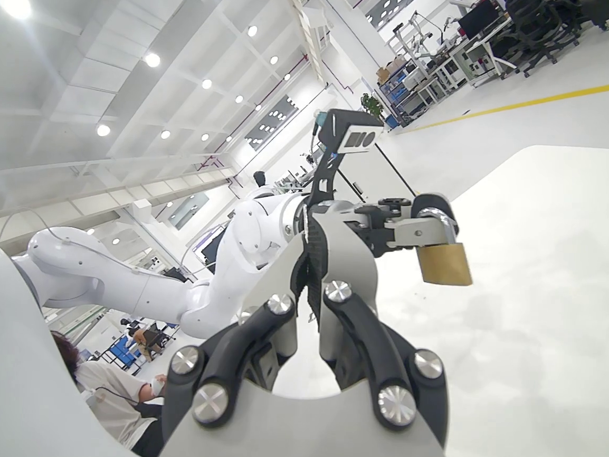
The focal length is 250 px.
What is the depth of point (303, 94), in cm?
599.6
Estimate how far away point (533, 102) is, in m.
2.320
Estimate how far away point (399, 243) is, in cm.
21.9
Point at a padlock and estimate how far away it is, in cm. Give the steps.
Pixel: (444, 264)
Endpoints: (417, 253), (461, 243)
Apparent span = √((461 − 417)² + (253 − 243)²) = 45 px
True span ≈ 3.7 cm
Depth = focal length × true span / apparent span = 250 × 3.7 / 45 = 20.6 cm
